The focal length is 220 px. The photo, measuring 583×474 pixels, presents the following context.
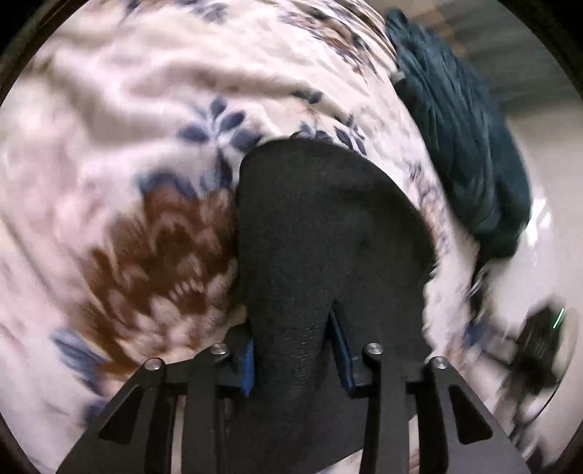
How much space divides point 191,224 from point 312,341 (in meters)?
0.095

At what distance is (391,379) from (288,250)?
0.076 m

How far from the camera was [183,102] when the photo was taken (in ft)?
0.389

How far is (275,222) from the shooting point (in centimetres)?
11.5

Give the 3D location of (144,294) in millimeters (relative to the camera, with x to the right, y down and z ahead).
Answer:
(-84, 27, 105)

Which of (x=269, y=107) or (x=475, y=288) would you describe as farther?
(x=475, y=288)

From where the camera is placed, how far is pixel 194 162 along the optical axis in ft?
0.416

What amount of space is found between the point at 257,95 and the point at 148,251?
0.147 m

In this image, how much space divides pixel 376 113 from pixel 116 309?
0.383m

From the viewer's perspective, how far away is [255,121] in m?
0.155

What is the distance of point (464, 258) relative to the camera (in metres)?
0.518

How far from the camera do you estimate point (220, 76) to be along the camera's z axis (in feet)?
0.438

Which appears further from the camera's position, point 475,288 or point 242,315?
point 475,288

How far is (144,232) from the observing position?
107 mm

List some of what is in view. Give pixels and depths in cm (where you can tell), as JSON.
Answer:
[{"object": "black knit garment", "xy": [321, 218]}, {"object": "dark teal garment", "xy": [466, 145], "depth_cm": 36.9}]

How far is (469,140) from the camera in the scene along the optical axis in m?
0.369

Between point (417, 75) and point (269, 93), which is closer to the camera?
point (269, 93)

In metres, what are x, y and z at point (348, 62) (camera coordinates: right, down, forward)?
(0.091, -0.301, 0.267)
